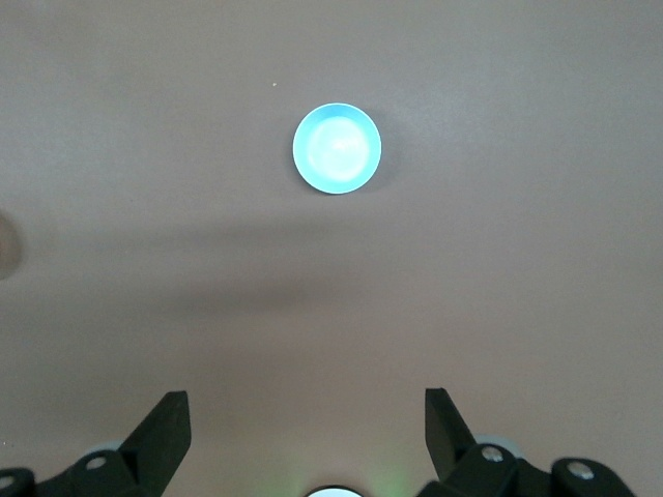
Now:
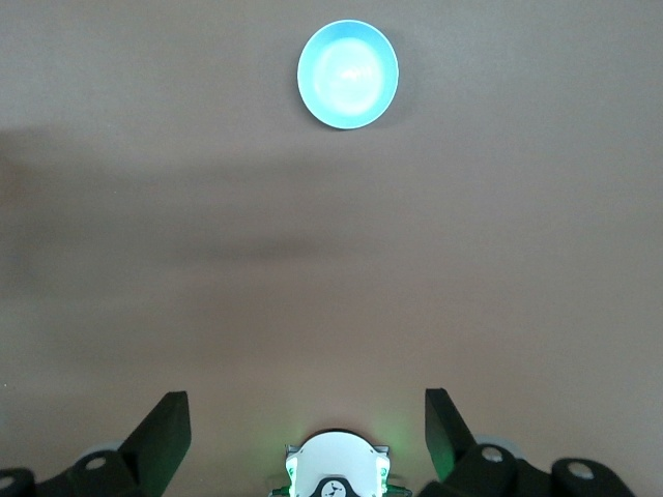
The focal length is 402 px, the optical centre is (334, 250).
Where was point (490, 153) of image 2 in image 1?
[468, 213]
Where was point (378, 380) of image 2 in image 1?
[374, 433]
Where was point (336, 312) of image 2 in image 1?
[331, 364]
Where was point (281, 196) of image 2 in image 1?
[278, 254]
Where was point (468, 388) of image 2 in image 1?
hidden
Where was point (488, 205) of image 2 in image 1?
[470, 259]
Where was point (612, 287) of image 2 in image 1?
[595, 335]
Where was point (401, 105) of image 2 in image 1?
[385, 172]
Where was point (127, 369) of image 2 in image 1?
[127, 425]
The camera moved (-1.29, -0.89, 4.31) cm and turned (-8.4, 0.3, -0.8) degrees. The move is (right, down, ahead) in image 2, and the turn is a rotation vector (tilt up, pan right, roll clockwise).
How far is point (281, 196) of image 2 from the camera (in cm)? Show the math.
Match in image 1: (278, 254)
Lens distortion: small
With the camera's turn undone = (278, 254) rotated by (8.4, -0.3, 0.8) degrees = (276, 194)
Disparity in x = 276 - 281 = -5 px, too small to triangulate
Estimated depth ≈ 56.4 cm
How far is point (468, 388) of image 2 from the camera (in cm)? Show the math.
Match in image 1: hidden, so can't triangulate
Estimated depth ≈ 66.0 cm
